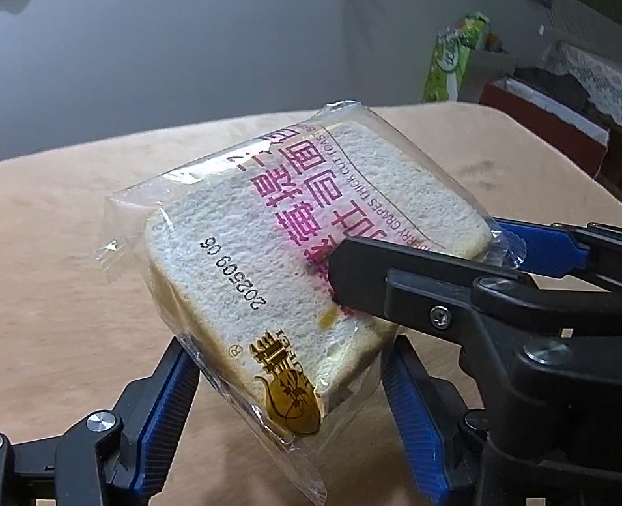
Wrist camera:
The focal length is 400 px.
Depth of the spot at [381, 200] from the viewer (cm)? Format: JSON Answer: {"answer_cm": 12.7}
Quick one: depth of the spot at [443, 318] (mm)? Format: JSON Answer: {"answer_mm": 84}
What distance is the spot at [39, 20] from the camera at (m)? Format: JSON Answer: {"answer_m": 0.472}
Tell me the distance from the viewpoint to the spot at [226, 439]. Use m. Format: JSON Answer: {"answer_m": 0.149}
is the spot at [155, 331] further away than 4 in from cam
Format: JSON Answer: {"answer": true}
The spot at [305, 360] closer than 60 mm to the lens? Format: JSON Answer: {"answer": false}
